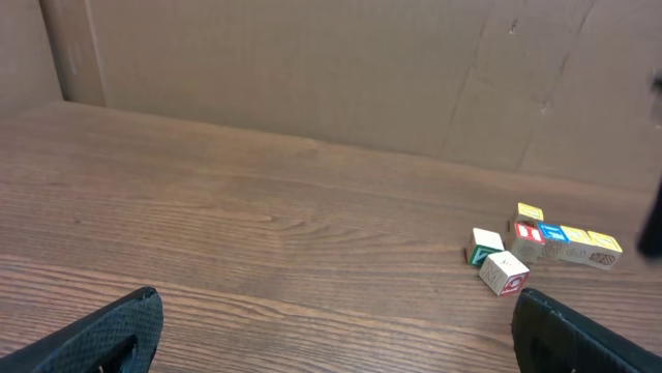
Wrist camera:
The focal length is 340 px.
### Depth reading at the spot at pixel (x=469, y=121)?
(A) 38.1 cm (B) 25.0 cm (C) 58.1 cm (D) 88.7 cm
C

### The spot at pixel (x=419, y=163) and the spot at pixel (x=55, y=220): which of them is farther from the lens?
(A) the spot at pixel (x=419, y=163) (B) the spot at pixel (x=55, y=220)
A

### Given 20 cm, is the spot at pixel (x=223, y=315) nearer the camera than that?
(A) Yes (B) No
B

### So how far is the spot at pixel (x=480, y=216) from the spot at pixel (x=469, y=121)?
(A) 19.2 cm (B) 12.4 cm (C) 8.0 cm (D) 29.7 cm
A

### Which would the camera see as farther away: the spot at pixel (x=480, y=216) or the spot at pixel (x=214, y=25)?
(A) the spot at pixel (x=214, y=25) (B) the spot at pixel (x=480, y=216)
A

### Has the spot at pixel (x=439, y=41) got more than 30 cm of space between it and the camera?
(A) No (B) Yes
B

